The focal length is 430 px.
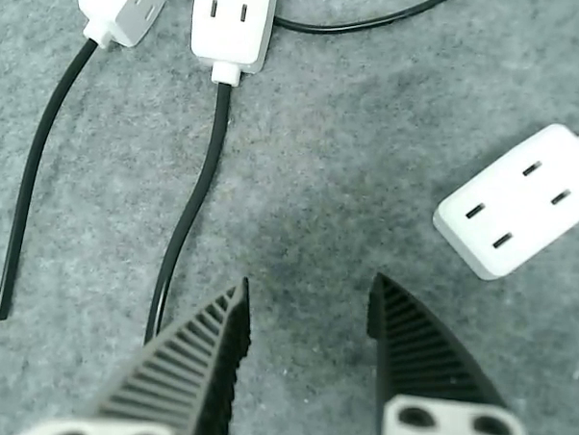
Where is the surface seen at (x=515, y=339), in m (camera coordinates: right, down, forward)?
(0.074, 0.040, 0.142)

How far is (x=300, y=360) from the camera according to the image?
157 millimetres

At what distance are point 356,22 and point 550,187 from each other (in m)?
0.10

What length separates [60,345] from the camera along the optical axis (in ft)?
0.59

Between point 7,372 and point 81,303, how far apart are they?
44 millimetres

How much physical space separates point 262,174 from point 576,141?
0.11 metres

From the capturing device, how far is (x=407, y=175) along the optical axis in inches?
6.27

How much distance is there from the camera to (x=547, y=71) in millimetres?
154

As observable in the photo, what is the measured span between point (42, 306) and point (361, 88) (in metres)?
0.16

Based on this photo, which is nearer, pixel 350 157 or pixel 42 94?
pixel 350 157

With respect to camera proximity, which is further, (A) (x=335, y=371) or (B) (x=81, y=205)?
(B) (x=81, y=205)

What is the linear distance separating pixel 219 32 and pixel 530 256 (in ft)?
0.45

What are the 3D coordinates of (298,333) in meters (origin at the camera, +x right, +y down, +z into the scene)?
(0.003, 0.043, 0.159)

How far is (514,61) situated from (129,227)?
162mm

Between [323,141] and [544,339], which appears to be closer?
[544,339]

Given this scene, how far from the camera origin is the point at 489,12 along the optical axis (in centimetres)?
16.2

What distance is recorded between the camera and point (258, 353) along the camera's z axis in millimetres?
161

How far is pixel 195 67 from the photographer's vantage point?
0.613 feet

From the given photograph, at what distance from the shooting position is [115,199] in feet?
0.61

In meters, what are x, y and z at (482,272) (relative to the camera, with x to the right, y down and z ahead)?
(0.063, 0.018, 0.142)

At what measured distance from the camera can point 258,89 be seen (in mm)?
179
